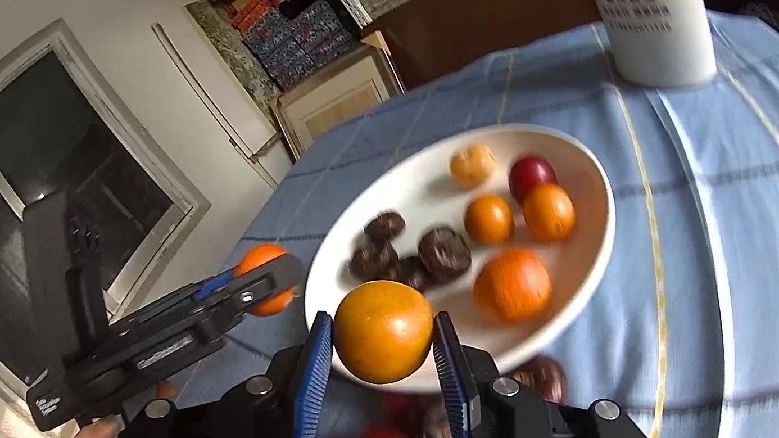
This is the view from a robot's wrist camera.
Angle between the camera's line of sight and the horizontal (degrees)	31 degrees
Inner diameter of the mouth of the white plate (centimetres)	25 centimeters
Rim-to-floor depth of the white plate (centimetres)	3 centimeters
